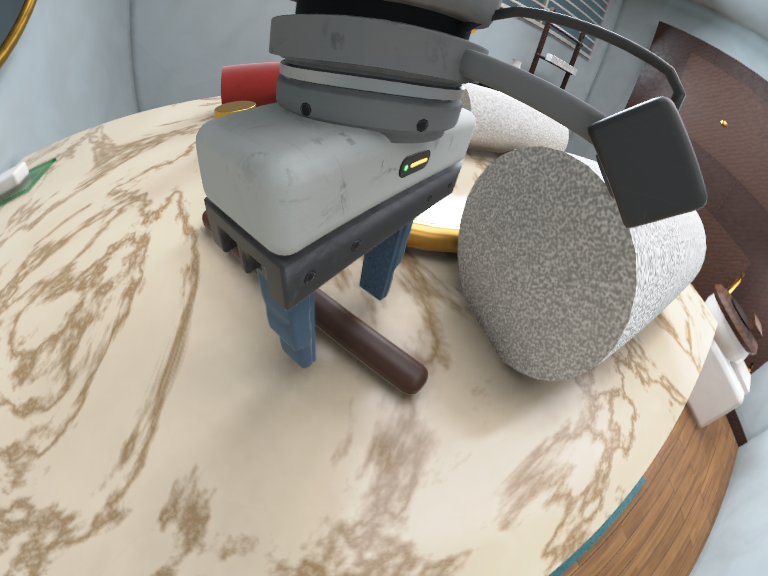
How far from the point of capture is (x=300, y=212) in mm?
64

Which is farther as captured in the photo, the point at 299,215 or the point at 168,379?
the point at 168,379

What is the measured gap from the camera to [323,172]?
6.2 centimetres

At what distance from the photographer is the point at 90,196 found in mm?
247

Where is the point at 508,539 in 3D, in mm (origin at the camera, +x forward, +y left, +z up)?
(120, -74, -150)

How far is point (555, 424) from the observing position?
0.176 m

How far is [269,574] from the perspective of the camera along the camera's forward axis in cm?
9.2

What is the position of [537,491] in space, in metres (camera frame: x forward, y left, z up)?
(0.142, -0.099, -0.132)

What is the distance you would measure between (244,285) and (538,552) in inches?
10.99

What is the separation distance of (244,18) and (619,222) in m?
1.951

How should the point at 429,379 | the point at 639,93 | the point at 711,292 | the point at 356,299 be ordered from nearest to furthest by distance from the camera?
the point at 429,379
the point at 356,299
the point at 711,292
the point at 639,93

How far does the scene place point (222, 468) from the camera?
0.126m

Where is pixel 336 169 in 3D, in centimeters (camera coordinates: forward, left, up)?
(6.5, 1.1, 2.8)

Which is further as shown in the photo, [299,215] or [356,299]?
[356,299]

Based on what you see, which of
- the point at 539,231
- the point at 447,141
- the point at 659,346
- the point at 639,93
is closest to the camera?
the point at 447,141

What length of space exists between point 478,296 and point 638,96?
10.210 feet

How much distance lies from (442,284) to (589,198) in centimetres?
14.5

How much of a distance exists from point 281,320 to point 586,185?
6.41 inches

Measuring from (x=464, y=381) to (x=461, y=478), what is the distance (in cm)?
6.7

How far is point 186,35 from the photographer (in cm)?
95.3

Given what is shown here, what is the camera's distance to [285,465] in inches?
5.36

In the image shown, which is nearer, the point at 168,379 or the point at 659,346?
the point at 168,379

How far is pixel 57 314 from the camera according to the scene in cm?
14.5
